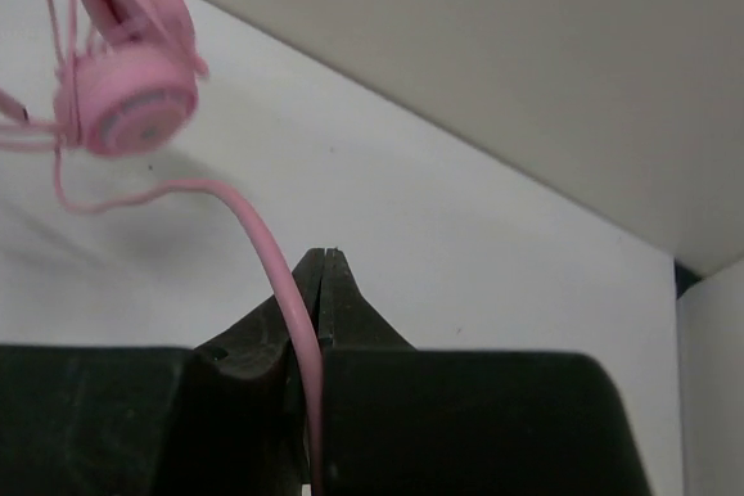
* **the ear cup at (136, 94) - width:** 0.108 meters
